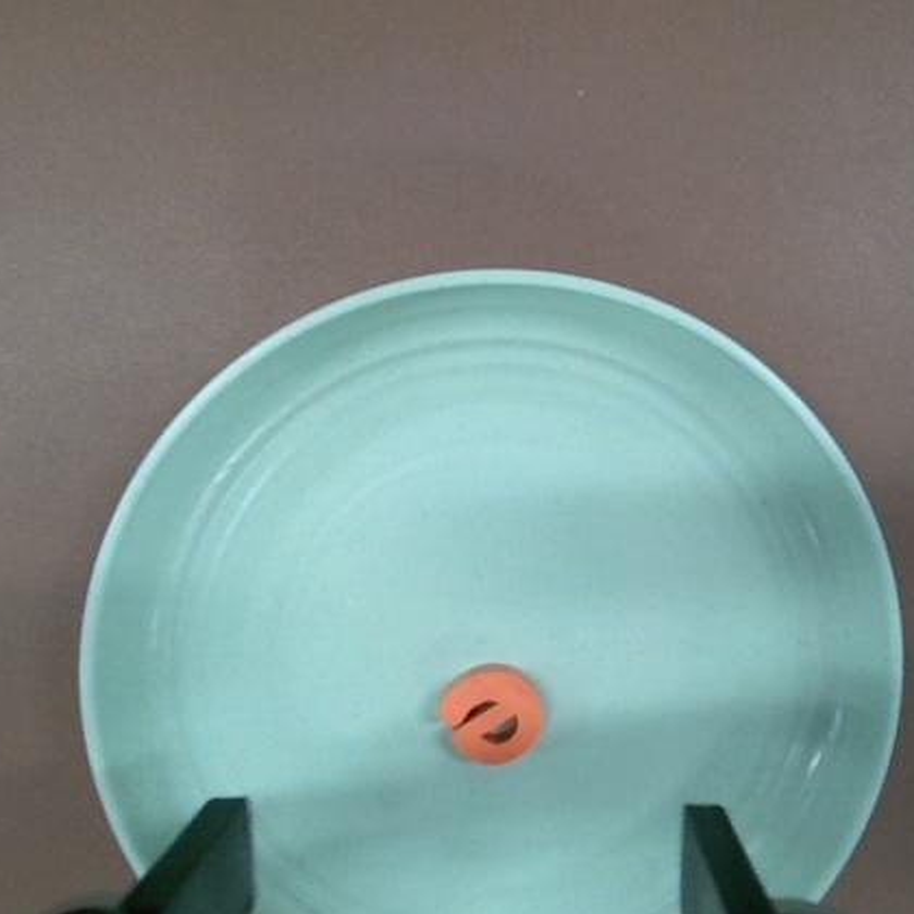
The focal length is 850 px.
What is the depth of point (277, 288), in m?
0.210
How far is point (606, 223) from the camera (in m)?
0.213
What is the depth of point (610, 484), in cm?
21.6
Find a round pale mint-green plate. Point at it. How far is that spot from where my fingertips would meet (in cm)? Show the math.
Where the fingertips would meet: pixel (472, 832), depth ≈ 16.4 cm
Round pale mint-green plate: pixel (534, 473), depth ≈ 21.4 cm
Forward = object depth − fingertip depth = 21.4 − 16.4 = 5.0 cm
Right of the fingertips ≈ 1.2 cm
Down from the fingertips ≈ -7.3 cm
Distance = √(forward² + right² + down²) = √(5.0² + 1.2² + (-7.3)²) = 8.9 cm
